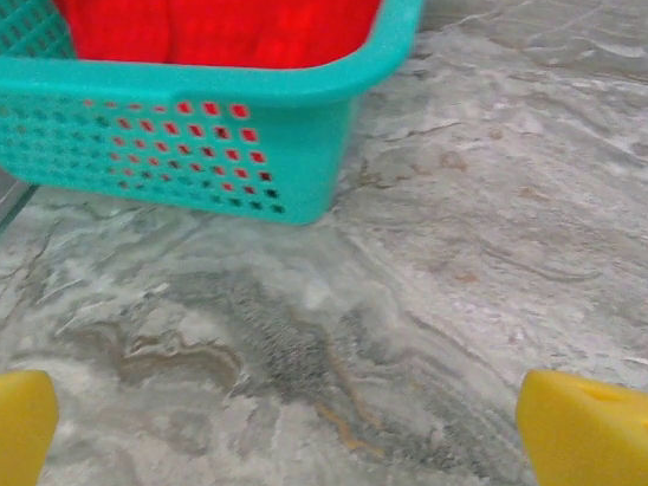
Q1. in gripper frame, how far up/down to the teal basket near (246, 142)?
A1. up: 25 millimeters

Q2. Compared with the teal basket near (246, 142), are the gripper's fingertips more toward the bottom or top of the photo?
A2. bottom

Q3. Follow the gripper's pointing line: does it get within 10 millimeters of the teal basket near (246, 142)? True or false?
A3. false

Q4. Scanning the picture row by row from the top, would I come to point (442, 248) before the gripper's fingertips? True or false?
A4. true

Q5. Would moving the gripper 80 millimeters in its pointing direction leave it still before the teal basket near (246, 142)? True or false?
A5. true

